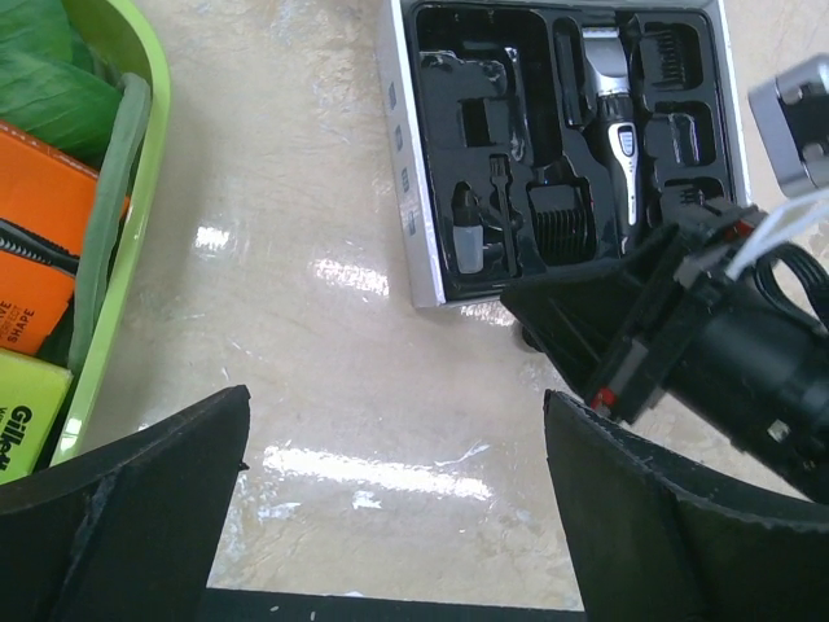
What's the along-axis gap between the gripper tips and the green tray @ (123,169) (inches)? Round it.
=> Looks like 5 inches.
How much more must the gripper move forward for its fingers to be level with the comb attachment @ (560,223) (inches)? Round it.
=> About 8 inches.
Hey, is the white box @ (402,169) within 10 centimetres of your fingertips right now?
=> No.
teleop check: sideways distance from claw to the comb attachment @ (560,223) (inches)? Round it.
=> 4 inches right.
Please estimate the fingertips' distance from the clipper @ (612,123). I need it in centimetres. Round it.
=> Close to 32 centimetres.
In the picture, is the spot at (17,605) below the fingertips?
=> Yes.
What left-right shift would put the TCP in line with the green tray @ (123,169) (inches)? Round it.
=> 5 inches left or so.
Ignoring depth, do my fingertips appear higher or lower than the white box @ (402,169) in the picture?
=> The fingertips are lower in the picture.
